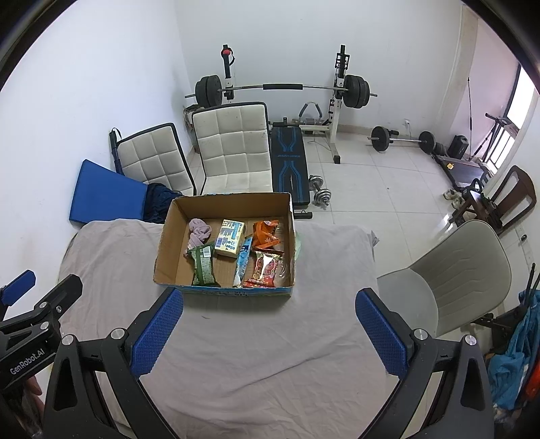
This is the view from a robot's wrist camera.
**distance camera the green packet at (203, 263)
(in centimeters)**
48.7 cm, roughly.

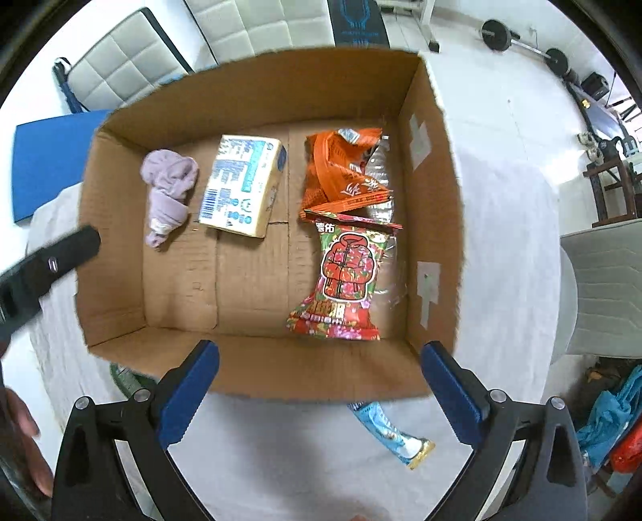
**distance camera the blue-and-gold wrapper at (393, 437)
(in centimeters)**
20.4 cm, roughly.

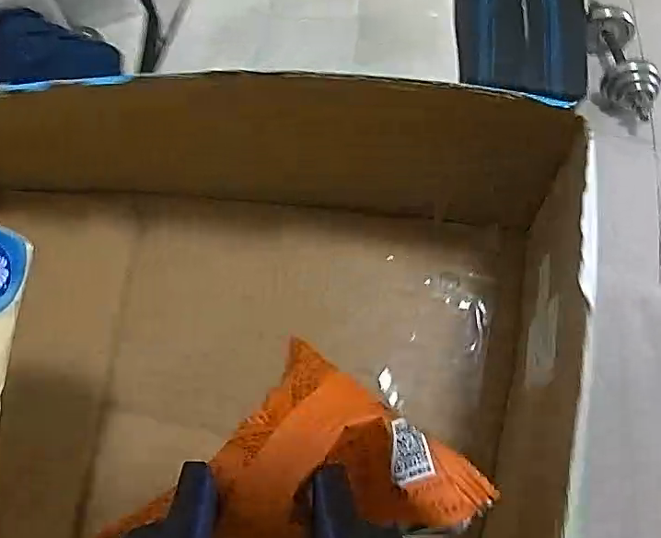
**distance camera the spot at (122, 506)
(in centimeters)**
25.7 cm, roughly.

